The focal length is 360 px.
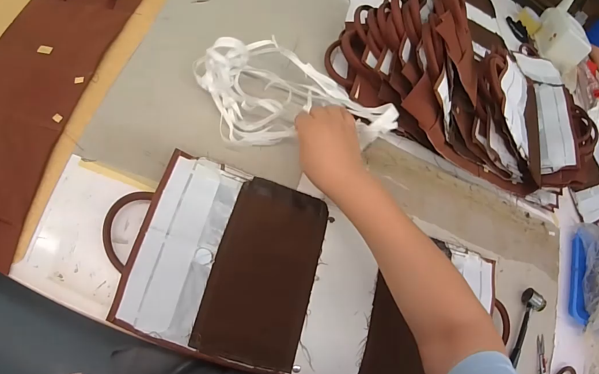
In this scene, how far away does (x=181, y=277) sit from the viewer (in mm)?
384

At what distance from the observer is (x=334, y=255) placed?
459 mm

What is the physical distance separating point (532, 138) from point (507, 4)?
0.781 meters

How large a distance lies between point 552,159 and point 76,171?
81.5 cm

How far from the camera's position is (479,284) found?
0.500 m

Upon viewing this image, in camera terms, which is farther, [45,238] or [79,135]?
[79,135]

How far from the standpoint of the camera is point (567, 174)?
55.7cm

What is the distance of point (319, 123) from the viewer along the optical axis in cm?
42.7

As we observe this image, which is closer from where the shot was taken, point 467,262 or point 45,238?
point 45,238

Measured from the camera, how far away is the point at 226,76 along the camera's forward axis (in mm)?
455

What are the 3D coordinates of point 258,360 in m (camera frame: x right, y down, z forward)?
(-0.045, 0.201, 0.372)

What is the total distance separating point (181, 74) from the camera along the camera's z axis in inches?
19.56

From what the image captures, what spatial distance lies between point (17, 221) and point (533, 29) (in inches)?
56.24

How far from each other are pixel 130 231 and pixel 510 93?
66.8 cm

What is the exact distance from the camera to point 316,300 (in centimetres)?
42.7

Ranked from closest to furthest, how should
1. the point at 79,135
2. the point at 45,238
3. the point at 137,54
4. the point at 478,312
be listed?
the point at 478,312
the point at 45,238
the point at 79,135
the point at 137,54

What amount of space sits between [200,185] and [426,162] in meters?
0.371

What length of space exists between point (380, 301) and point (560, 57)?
3.342ft

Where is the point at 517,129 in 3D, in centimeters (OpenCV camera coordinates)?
(38.5, -9.4, 53.4)

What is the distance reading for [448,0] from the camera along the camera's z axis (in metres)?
0.488

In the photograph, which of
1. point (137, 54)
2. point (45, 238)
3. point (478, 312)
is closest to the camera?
point (478, 312)

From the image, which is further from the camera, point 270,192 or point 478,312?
point 270,192

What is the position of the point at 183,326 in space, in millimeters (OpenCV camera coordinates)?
(-127, 157, 359)
